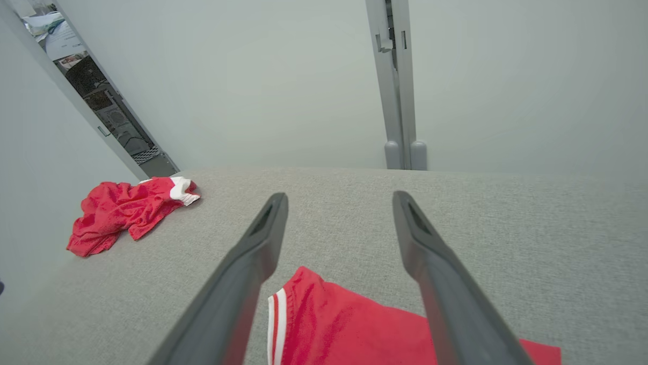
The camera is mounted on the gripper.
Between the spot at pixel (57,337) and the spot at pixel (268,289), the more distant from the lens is the spot at pixel (57,337).
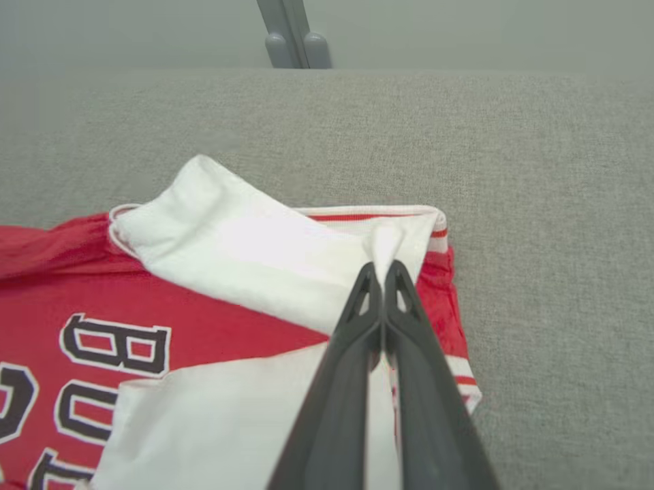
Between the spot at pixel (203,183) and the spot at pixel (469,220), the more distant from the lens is the spot at pixel (469,220).
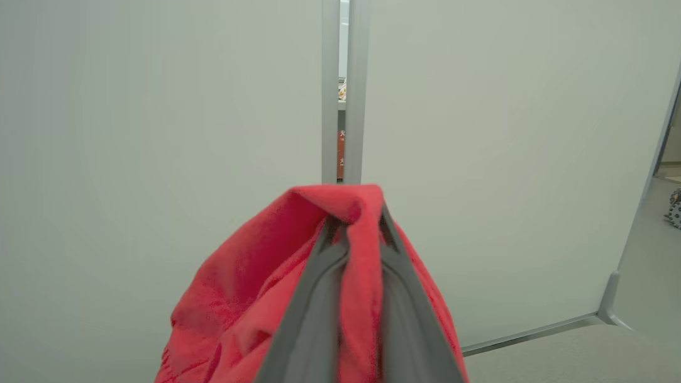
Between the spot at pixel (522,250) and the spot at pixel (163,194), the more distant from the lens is the spot at pixel (522,250).
